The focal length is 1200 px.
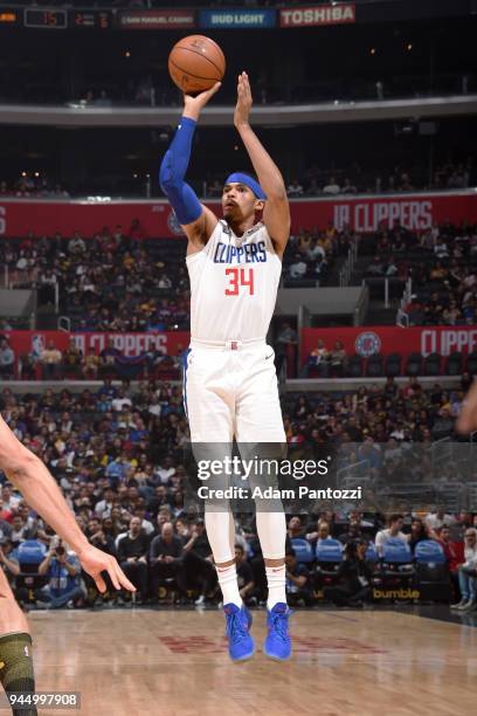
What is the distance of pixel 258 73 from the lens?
132 ft

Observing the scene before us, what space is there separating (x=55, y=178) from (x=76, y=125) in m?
2.75

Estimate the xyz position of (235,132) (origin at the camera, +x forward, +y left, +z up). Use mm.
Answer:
(40344, 98, 7565)

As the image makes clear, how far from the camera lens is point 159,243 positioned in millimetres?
36438

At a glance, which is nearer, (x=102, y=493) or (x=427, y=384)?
(x=102, y=493)

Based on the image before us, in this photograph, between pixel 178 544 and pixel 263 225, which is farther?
pixel 178 544

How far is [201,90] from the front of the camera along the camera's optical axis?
296 inches

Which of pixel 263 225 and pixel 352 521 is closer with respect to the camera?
pixel 263 225

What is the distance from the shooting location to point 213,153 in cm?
4056

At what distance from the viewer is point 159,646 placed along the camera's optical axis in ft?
36.7

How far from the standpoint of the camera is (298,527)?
17.8 metres

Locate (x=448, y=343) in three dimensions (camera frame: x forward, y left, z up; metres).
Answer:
(29.52, -5.16, 0.36)

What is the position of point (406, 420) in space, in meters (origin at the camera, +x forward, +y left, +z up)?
(24.67, -3.45, -1.29)

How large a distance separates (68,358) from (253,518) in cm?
1138

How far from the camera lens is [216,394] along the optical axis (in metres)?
7.43

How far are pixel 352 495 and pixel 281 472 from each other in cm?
196

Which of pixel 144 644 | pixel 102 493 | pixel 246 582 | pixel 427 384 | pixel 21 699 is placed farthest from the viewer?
pixel 427 384

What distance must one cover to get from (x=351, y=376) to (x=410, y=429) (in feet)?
16.3

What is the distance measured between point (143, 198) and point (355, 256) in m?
7.20

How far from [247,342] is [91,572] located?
144 inches

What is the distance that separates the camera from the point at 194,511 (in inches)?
733

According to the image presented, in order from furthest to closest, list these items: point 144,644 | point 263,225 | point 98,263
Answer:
point 98,263
point 144,644
point 263,225

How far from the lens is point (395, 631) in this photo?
12898mm
